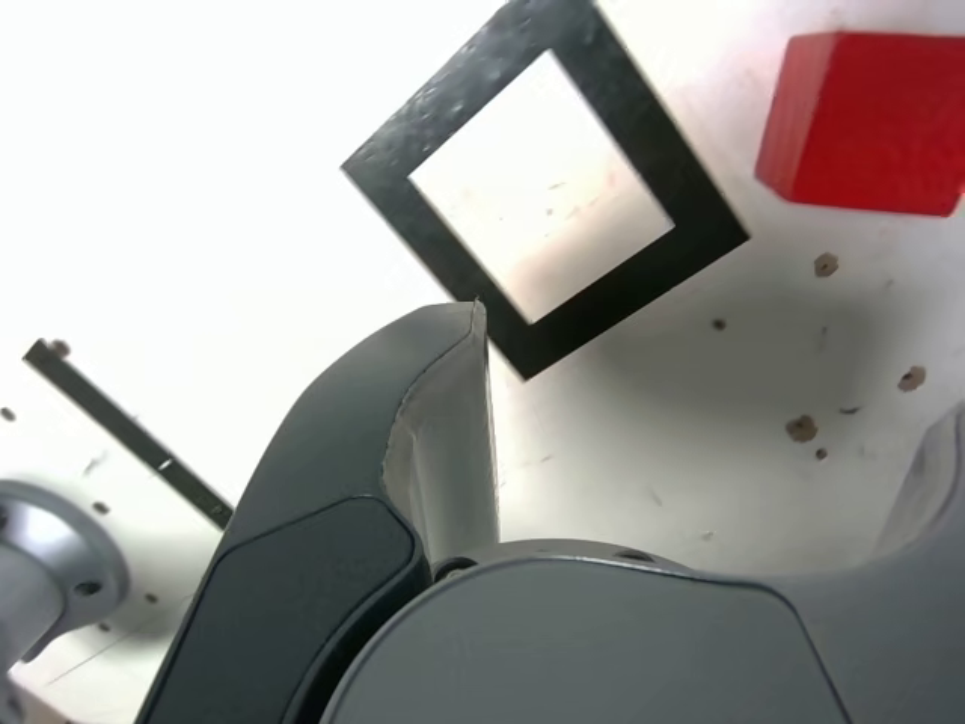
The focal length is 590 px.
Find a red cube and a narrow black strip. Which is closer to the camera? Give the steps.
Red cube: at (867, 122), depth ≈ 14.0 cm
Narrow black strip: at (128, 430), depth ≈ 28.8 cm
Comparison: 14.0 < 28.8
Answer: red cube
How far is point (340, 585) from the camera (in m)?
0.064
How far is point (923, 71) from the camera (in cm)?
13.4
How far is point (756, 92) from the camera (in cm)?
17.6
